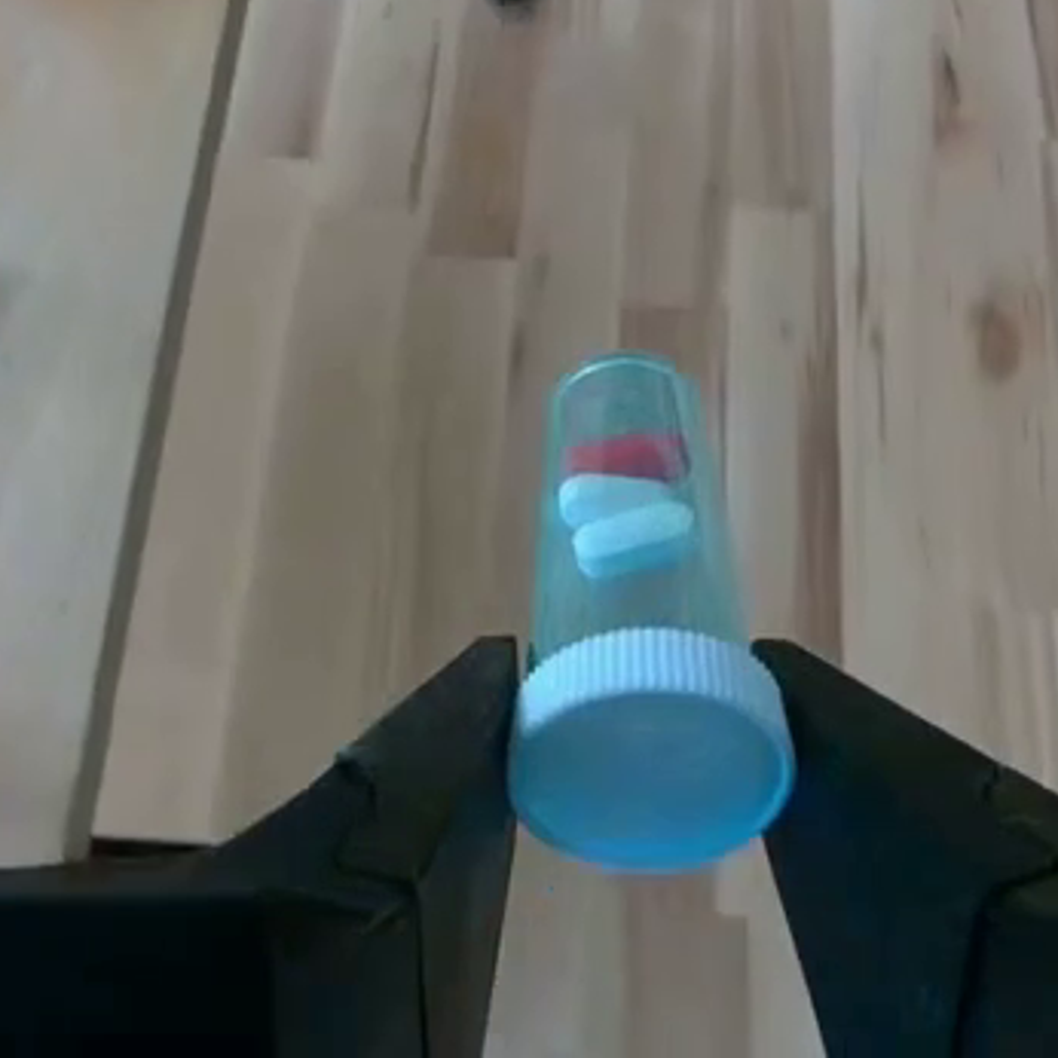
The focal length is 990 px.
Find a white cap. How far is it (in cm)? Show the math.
Pixel: (652, 769)
Edge pixels: (515, 749), (790, 749)
Apparent size = 790 - 515 = 275 px
Physical size: about 2.4 cm
Distance = focal length * physical size / apparent size = 990 * 2.4 / 275 = 8.6 cm
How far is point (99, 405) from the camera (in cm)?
23.6
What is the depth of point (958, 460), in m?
0.383
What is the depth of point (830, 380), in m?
0.393
